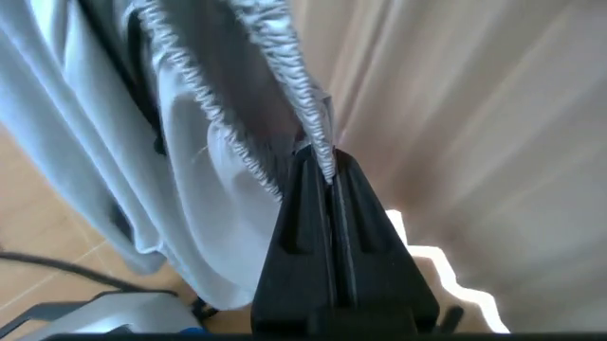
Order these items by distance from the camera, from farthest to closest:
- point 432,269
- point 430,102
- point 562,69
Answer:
point 432,269 → point 430,102 → point 562,69

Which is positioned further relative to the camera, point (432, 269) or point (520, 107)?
point (432, 269)

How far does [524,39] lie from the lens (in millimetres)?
501

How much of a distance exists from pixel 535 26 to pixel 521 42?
2.9cm

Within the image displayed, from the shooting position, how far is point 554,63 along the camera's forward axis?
49.9cm

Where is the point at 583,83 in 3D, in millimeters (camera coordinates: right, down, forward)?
(460, -143, 491)

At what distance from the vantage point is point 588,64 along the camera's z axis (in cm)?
47.2

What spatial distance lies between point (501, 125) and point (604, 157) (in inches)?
6.77

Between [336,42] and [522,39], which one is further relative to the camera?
[336,42]

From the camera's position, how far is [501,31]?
0.513m

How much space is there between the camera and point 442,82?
639mm

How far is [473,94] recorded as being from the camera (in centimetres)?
61.4

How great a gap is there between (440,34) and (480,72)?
10.5 centimetres

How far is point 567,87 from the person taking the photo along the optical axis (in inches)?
19.99

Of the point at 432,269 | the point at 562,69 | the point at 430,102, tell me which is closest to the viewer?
the point at 562,69

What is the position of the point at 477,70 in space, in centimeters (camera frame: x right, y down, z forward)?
(33.6, -19.2, 57.8)

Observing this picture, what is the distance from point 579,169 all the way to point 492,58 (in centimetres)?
27.9

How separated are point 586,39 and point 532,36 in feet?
0.223

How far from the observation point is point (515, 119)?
596 mm

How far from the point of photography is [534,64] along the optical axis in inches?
20.32

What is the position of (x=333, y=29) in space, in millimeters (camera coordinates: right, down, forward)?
(74, -328, 706)

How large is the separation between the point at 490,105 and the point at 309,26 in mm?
435
